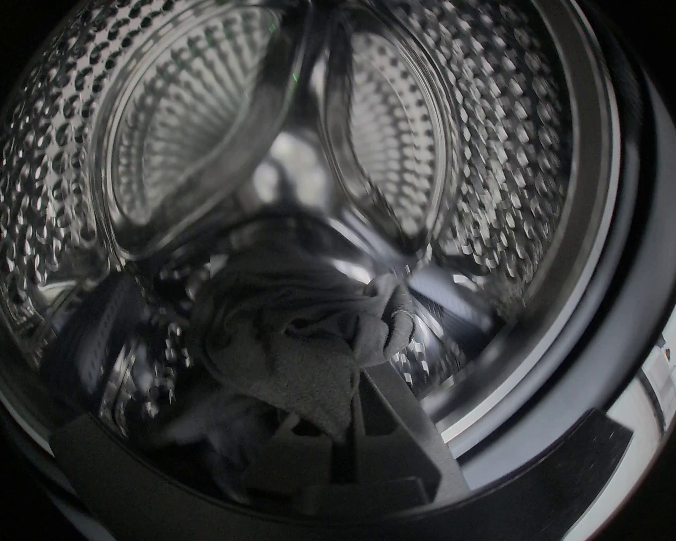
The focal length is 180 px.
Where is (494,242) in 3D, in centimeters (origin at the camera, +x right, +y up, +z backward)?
(21.1, 3.8, -19.7)

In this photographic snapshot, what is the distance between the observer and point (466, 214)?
23.0cm

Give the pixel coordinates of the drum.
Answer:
(508, 141)

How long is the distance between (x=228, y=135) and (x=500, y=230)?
1.073 ft

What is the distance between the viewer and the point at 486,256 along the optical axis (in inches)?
8.28

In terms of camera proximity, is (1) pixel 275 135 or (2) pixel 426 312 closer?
(1) pixel 275 135

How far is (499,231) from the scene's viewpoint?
18.6cm

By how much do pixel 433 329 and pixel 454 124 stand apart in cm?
30.5

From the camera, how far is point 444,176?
0.248 meters

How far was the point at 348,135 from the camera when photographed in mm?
162

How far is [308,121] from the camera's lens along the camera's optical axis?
142 mm

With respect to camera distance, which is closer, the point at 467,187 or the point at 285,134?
the point at 285,134

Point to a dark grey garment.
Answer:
[296,337]

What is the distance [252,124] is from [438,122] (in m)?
0.261

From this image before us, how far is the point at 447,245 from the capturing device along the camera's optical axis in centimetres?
27.2

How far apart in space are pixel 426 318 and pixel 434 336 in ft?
0.098

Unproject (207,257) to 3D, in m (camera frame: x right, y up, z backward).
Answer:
(-0.159, 0.016, -0.195)

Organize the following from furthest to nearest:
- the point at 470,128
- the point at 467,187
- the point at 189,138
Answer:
the point at 467,187, the point at 470,128, the point at 189,138

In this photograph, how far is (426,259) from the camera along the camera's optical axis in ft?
0.983
